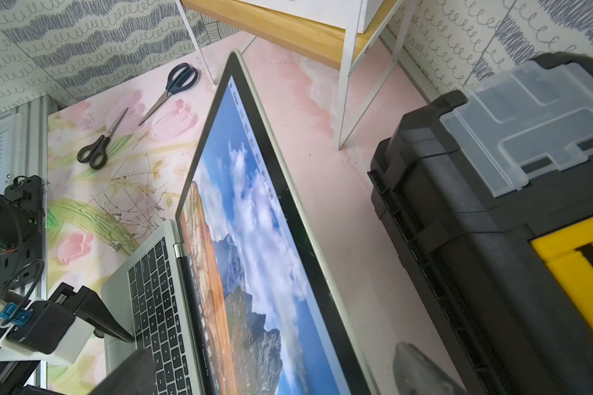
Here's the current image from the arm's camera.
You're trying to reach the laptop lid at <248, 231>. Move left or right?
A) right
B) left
B
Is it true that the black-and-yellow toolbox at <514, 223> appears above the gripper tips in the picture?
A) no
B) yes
B
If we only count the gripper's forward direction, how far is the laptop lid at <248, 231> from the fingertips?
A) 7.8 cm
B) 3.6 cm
A
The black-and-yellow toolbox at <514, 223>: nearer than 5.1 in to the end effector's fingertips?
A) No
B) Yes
A
